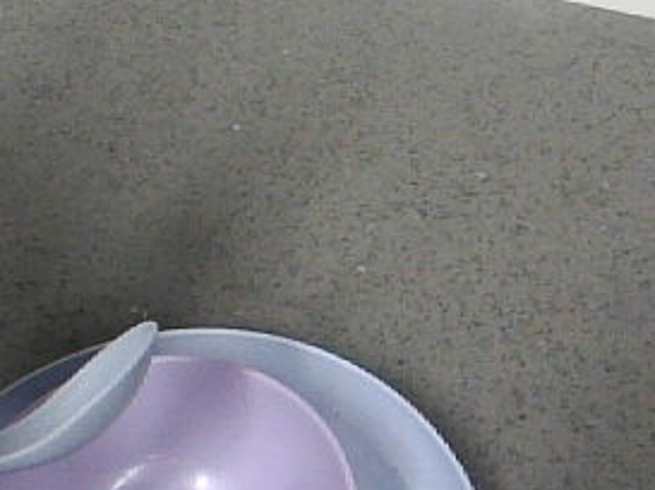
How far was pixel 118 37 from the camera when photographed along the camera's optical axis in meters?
0.636

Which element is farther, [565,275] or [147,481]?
[565,275]

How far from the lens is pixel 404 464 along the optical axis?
17.31 inches

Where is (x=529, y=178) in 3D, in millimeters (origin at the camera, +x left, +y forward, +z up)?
(-96, 563, 31)

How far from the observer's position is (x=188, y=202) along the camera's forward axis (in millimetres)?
558

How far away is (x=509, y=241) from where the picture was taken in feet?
1.766

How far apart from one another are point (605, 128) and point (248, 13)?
0.201 meters

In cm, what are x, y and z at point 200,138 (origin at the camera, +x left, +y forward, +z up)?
(6.1, 58.6, 5.2)

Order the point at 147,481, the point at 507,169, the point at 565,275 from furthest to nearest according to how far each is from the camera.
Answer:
the point at 507,169 → the point at 565,275 → the point at 147,481

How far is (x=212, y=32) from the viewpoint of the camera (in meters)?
0.637

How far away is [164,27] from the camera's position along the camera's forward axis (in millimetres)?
640

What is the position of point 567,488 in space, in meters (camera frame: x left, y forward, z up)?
(-0.093, 0.456, -0.095)

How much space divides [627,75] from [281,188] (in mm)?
191

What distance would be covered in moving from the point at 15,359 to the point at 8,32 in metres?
0.212

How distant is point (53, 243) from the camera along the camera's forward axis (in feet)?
1.786

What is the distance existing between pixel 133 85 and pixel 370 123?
0.122 m

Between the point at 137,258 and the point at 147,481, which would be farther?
the point at 137,258

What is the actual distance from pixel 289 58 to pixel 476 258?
161mm

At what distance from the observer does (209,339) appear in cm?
47.2

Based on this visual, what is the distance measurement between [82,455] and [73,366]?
46 mm

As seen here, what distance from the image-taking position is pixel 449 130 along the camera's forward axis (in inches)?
23.06

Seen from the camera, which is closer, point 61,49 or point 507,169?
point 507,169

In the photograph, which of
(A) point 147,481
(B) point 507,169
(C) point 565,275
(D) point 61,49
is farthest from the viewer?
(D) point 61,49
